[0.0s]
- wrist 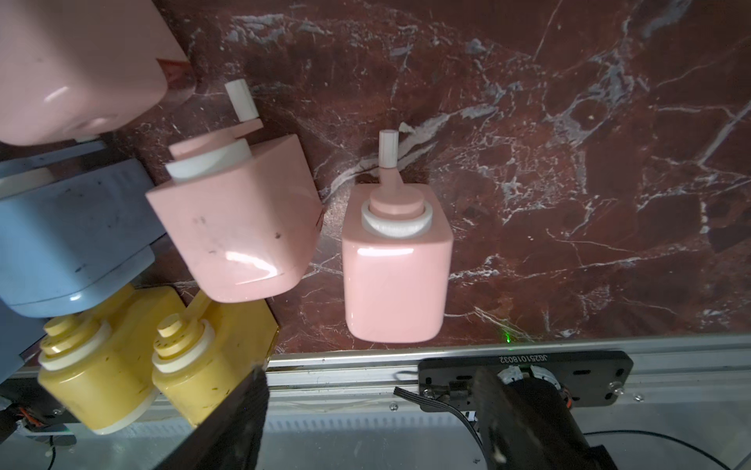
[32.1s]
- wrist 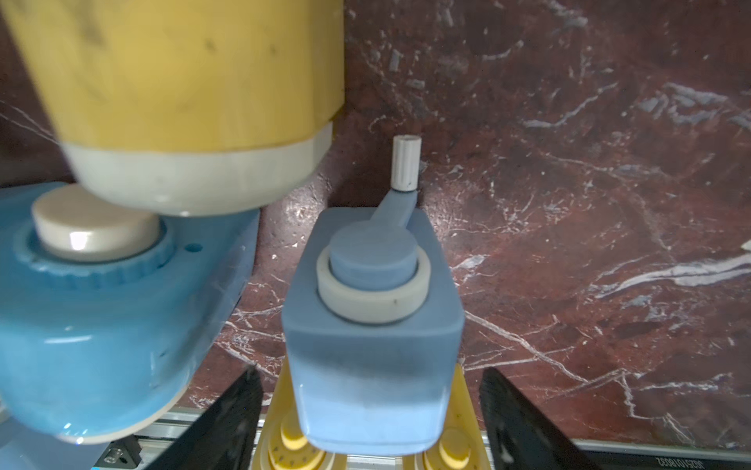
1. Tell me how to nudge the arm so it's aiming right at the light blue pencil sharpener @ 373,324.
Right: 0.1 centimeters, then up: 3.5 centimeters.
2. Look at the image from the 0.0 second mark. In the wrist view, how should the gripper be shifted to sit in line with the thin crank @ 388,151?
Right: 1.0 centimeters, then up: 5.7 centimeters.
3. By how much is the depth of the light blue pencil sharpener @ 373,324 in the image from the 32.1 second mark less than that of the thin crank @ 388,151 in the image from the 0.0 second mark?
8.8 centimeters.
